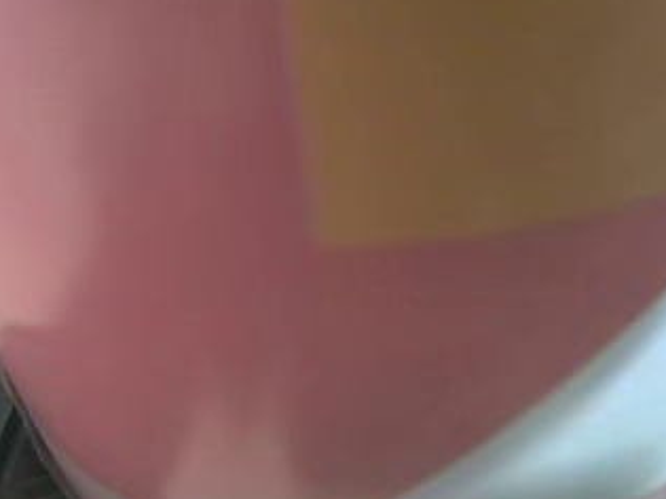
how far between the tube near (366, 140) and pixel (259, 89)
6 mm

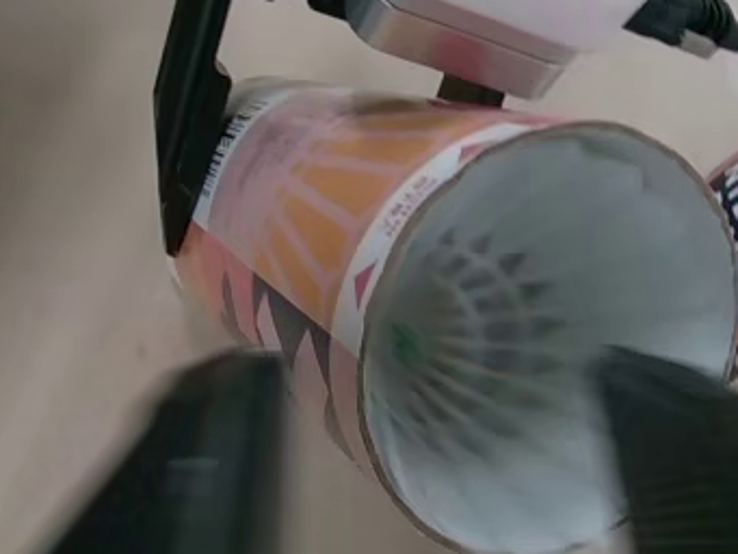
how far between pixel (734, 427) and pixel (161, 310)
182 mm

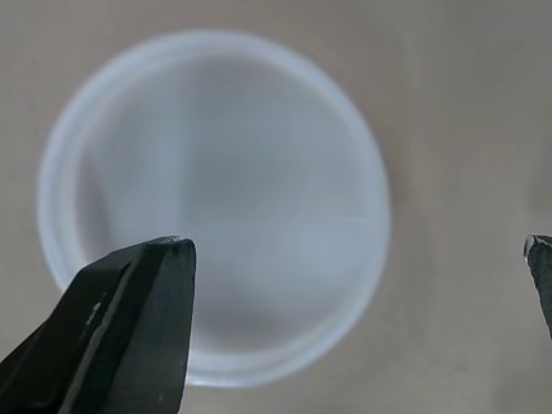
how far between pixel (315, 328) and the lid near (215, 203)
35 mm

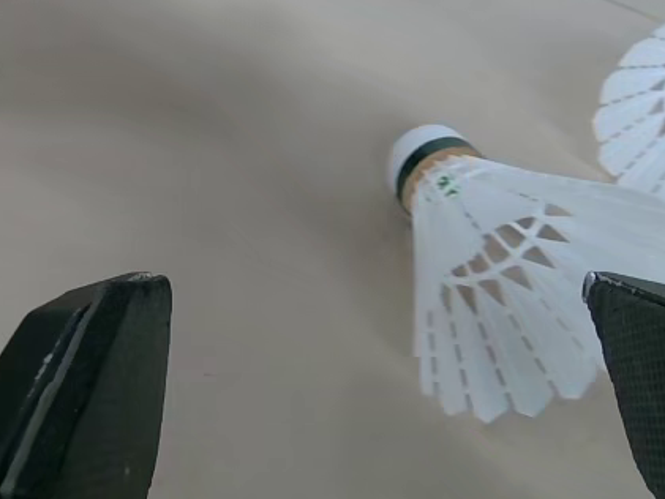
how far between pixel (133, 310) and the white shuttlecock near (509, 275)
97 mm

